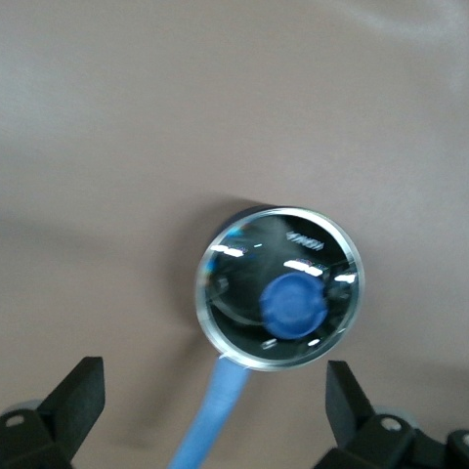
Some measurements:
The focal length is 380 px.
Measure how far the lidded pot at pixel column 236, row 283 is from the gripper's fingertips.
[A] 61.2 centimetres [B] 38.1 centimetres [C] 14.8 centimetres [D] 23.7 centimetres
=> [D] 23.7 centimetres
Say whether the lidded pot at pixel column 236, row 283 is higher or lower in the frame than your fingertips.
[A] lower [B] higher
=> [B] higher
